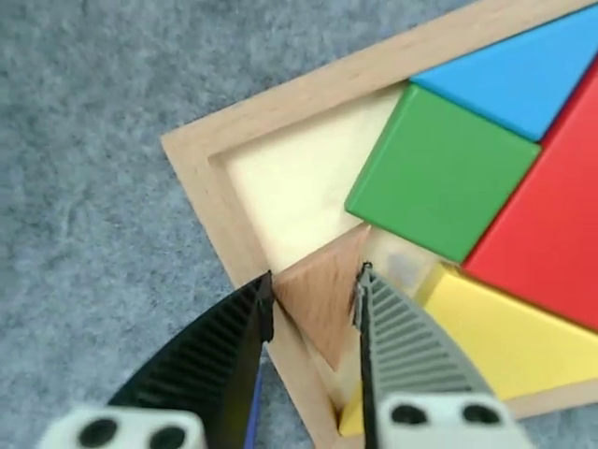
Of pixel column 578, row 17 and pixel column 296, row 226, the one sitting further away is pixel column 296, row 226.
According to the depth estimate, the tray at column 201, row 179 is eleven centimetres from the camera.
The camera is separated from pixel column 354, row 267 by twelve centimetres.
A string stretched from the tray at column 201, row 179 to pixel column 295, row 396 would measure eight centimetres.
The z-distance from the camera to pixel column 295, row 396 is fourteen centimetres.
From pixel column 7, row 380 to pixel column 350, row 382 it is twelve centimetres.
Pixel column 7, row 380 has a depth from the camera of fifteen centimetres.
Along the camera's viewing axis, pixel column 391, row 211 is eleven centimetres out.
